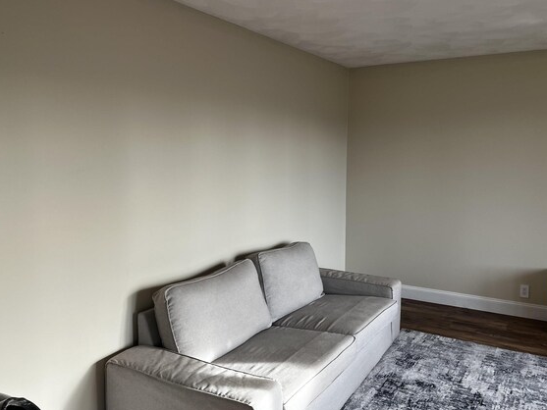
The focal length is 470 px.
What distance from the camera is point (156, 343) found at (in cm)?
262

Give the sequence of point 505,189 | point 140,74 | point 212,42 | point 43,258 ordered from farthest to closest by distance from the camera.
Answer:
point 505,189, point 212,42, point 140,74, point 43,258

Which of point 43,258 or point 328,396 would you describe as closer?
point 43,258

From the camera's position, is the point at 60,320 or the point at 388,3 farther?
the point at 388,3

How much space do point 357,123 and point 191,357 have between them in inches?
134

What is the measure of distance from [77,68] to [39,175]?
0.56 metres

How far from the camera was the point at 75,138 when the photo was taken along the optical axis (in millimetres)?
2304

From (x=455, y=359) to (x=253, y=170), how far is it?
207cm

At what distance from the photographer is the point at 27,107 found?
6.87 ft

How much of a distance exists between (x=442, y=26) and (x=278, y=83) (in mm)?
1324

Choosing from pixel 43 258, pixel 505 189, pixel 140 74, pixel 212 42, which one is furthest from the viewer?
pixel 505 189

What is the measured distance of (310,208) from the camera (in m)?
4.52

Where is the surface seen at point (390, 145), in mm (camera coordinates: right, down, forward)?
(1229, -626, 4937)

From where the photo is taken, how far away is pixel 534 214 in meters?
4.28

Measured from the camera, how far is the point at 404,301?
4905mm

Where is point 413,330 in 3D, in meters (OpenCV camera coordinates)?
(1.22, 1.08, 4.10)

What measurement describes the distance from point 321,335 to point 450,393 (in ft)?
3.03

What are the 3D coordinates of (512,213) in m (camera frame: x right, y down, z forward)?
(2.22, 0.08, 4.38)

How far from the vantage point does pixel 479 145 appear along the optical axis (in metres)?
4.48

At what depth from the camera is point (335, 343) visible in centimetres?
280

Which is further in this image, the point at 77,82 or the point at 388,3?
the point at 388,3

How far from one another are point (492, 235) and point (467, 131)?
1.02 m

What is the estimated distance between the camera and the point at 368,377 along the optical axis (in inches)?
128
